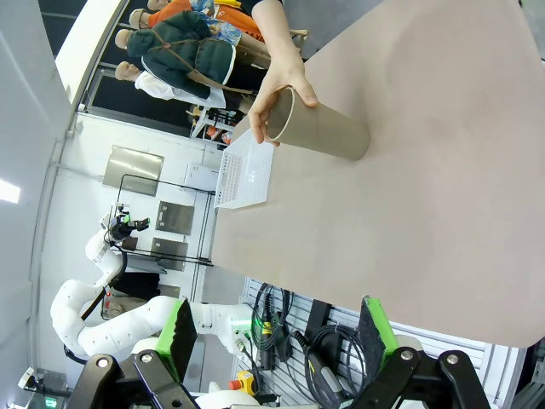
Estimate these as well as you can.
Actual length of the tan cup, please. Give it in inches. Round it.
7 inches, roughly.

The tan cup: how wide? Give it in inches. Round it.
My estimate is 3 inches.

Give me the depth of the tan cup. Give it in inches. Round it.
Its depth is about 18 inches.

